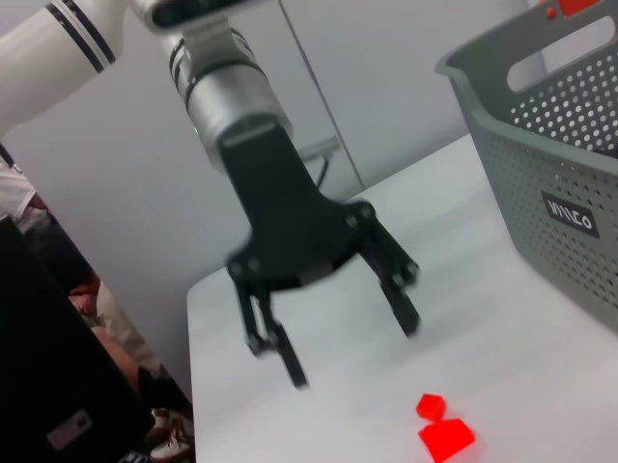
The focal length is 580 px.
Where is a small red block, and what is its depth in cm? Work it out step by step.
Position in the image: (432, 405)
Endpoints: (419, 403), (444, 410)
Apparent span = sqrt((444 - 419)**2 + (410 - 403)**2) = 26 px
Physical span ~ 1.8 cm
Depth = focal length * physical span / apparent span = 580 * 1.8 / 26 = 40.2 cm
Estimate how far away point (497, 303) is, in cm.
50.8
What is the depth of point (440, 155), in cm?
82.9
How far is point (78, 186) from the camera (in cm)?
76.8
